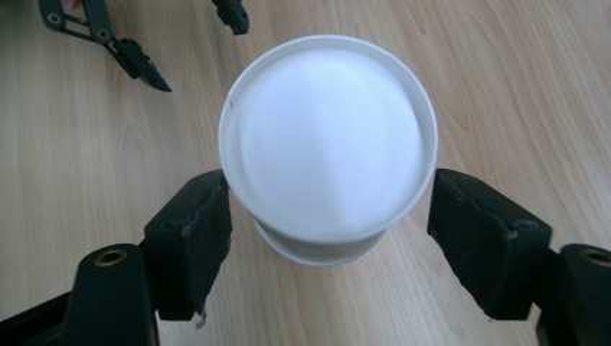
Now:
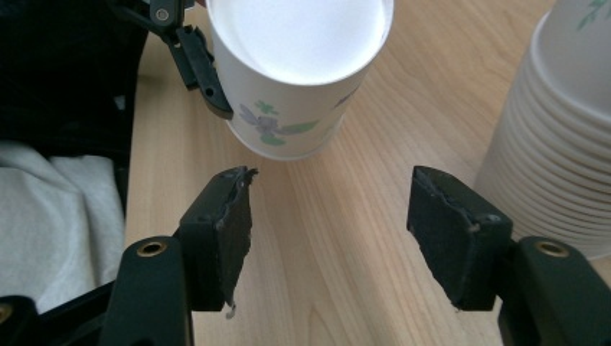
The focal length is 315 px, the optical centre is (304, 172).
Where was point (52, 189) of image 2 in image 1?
out of view
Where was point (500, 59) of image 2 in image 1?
hidden
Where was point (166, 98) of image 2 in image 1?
[25, 46]
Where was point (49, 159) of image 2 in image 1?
out of view
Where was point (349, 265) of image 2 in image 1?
hidden
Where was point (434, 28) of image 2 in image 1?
[297, 28]
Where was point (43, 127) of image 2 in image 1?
out of view
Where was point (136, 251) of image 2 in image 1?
on the gripper
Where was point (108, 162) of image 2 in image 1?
out of view
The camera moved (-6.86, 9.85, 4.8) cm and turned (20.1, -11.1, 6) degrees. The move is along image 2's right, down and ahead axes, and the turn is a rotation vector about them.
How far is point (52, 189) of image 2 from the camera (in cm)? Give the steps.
Match in image 1: out of view, so can't triangulate
Depth ≈ 27.0 cm
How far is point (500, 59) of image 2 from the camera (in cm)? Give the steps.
Match in image 1: hidden, so can't triangulate
Depth ≈ 23.6 cm
